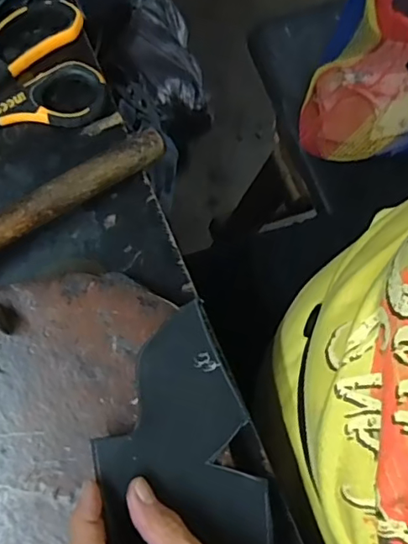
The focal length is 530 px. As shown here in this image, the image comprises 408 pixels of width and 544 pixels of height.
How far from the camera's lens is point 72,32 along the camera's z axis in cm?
38.0

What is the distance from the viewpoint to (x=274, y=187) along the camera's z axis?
0.771 meters

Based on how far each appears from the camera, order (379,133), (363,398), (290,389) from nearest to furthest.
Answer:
(363,398)
(290,389)
(379,133)

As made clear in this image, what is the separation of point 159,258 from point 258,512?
6.56 inches

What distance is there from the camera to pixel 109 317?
326 millimetres

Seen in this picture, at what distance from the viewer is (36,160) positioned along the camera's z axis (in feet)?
1.201

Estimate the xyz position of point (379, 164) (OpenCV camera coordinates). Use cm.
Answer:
(18.2, -11.3, 58.2)

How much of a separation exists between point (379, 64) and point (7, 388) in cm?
51.6

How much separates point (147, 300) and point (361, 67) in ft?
1.356

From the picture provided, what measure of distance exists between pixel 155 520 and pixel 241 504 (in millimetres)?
55

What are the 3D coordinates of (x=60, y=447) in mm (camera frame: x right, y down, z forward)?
(-86, 104, 308)

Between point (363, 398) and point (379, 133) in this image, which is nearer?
point (363, 398)

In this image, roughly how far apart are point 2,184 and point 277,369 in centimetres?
23.6

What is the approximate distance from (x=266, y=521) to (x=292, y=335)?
0.137 metres

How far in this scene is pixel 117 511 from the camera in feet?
0.918

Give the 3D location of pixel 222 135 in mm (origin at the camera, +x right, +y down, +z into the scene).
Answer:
(35, -300, 1195)

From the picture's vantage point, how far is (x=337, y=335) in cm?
31.4

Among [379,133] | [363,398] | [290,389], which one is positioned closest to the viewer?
[363,398]

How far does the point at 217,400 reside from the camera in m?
0.314

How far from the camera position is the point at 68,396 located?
313 mm

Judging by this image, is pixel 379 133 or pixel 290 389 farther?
pixel 379 133

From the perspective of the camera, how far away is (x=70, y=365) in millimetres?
317

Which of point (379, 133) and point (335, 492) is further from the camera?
point (379, 133)
